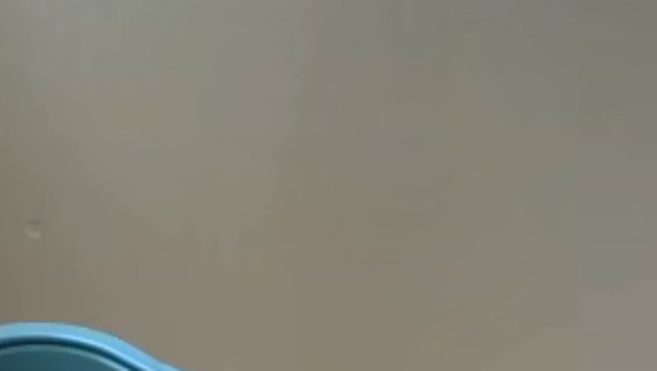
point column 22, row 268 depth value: 77.6 centimeters
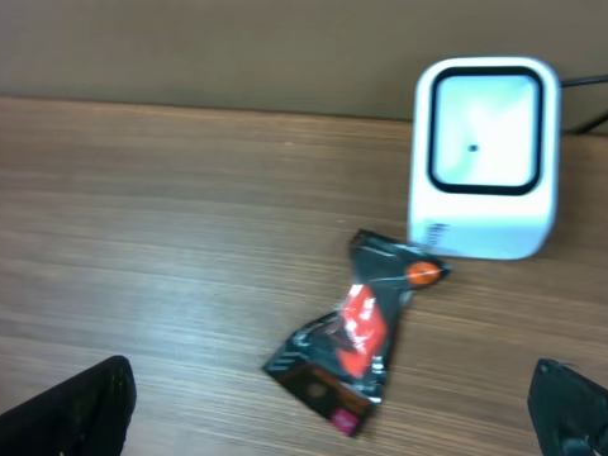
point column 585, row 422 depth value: 7.1 centimeters
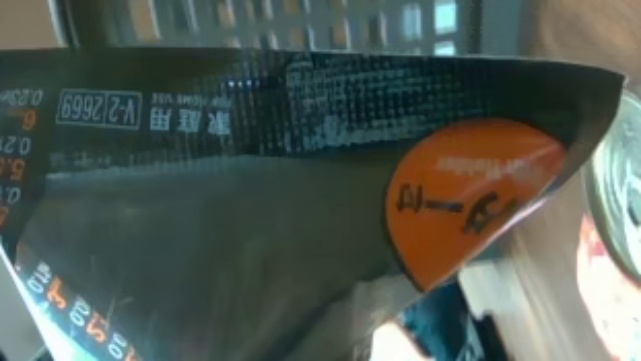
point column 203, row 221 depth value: 7.3 centimeters
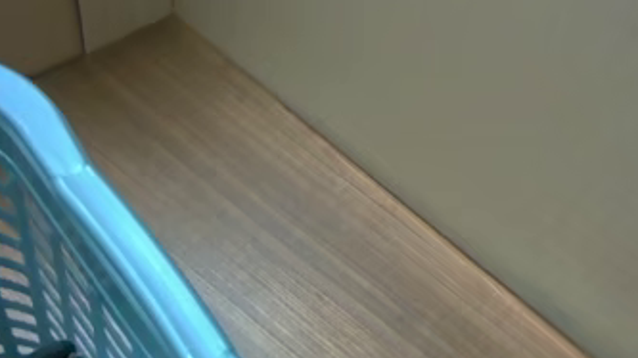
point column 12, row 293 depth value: 39.7 centimeters
